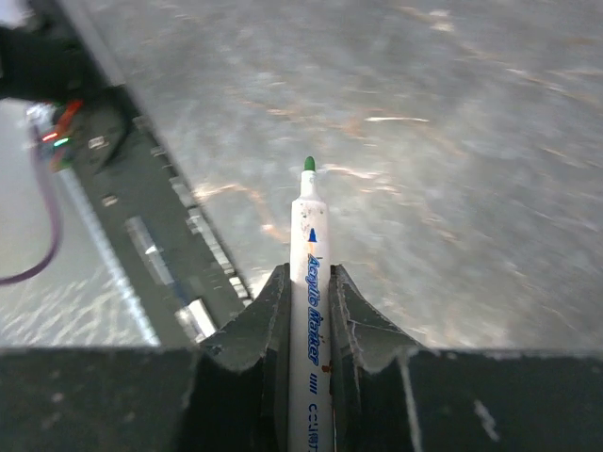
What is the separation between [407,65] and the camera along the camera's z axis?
0.227 m

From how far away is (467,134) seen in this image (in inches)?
8.37

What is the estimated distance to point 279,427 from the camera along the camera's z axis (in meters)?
0.081

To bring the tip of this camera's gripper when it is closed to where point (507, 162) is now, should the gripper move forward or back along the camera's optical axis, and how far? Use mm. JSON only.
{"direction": "forward", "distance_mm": 54}

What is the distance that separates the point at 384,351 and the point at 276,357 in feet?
0.064

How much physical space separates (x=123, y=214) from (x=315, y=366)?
1.032 feet

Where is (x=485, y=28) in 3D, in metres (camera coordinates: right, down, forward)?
(0.094, -0.101, 0.204)

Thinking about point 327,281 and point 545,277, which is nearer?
point 327,281

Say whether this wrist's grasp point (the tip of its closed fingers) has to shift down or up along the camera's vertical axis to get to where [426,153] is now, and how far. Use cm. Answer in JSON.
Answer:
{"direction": "up", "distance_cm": 5.8}

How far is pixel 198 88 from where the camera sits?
31.8cm

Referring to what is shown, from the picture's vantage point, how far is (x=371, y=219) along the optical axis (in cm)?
24.7

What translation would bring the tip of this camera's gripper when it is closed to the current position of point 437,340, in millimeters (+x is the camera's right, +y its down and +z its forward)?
(74, 48, 81)

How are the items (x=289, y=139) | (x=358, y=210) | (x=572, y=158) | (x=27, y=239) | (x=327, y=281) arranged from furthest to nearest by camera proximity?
(x=27, y=239) > (x=289, y=139) > (x=358, y=210) > (x=572, y=158) > (x=327, y=281)

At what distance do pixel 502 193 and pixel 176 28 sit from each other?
274mm

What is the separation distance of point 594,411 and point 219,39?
322mm

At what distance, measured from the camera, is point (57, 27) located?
0.405 meters

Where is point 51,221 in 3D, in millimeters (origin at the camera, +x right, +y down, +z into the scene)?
(-272, -5, 451)

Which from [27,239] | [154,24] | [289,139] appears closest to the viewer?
[289,139]

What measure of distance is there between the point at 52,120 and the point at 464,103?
15.64 inches

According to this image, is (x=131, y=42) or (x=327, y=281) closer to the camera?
(x=327, y=281)

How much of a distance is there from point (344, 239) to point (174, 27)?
22.1 centimetres

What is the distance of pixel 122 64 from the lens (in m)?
0.367

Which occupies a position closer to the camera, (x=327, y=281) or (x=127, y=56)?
(x=327, y=281)

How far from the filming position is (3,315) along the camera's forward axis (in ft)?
1.762

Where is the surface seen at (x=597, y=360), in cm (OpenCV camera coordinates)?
(2.5, 1.1, 3.3)

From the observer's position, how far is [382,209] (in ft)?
0.795

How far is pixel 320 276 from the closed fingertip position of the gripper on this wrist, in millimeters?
23
